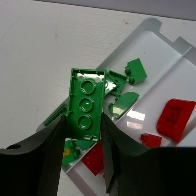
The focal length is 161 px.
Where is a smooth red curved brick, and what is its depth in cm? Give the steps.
Location: (175, 118)
Opposite edges: (166, 137), (182, 100)
Apparent size = sqrt((182 - 166)**2 + (137 - 100)**2) = 40 px
Physical size ~ 5.9 cm
Depth = focal length * physical size / apparent size = 161 * 5.9 / 40 = 23.7 cm
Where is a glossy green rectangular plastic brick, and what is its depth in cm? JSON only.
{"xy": [86, 102], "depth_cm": 14.3}
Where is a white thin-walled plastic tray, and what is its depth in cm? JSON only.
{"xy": [187, 49], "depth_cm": 24.2}
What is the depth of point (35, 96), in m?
0.295
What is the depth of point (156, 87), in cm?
26.1
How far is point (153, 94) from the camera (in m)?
0.260
